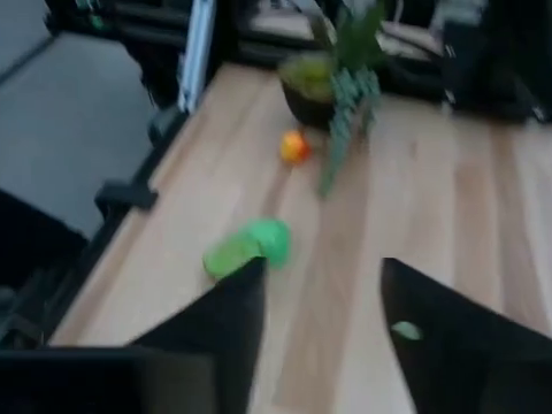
(1) What is the distance between the camera and the spot at pixel column 165, row 148?
Solution: 43.2 centimetres
(2) Based on this photo, what's the distance between the spot at pixel column 71, row 155 and the spot at pixel column 165, row 148?
Solution: 123.8 centimetres
(3) please estimate depth for the spot at pixel column 530, row 41
Solution: 16.1 centimetres
(4) closest to cam between the spot at pixel column 253, row 73 and the spot at pixel column 327, row 21?
Solution: The spot at pixel column 327, row 21
(5) What distance separates the spot at pixel column 535, row 29 from the camera?
Solution: 15.7 centimetres
(6) Camera distance of the spot at pixel column 71, row 155?
Solution: 147.0 centimetres
(7) What's the depth to the spot at pixel column 535, row 44?
Solution: 15.7 centimetres
